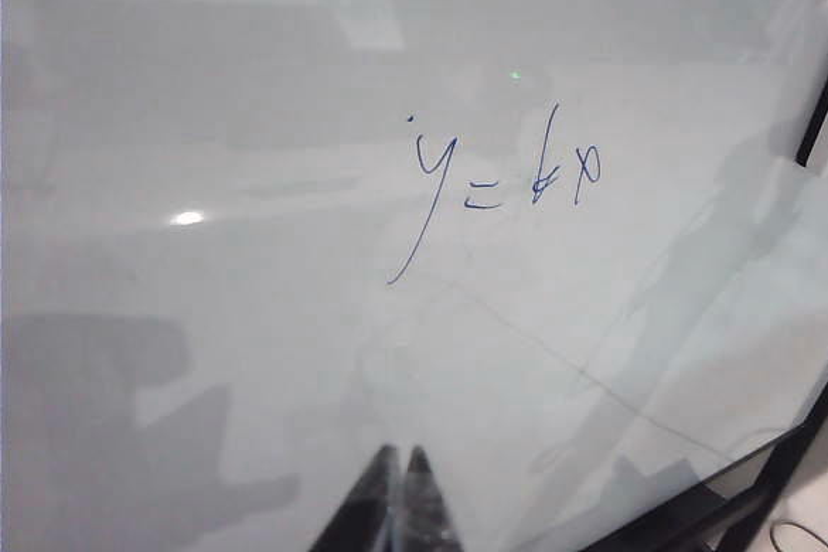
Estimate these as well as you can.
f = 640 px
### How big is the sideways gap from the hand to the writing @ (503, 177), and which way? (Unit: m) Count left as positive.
-0.026

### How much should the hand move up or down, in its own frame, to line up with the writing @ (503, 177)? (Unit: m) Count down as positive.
0.057

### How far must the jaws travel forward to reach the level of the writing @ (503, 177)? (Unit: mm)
219

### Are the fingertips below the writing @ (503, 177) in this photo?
yes

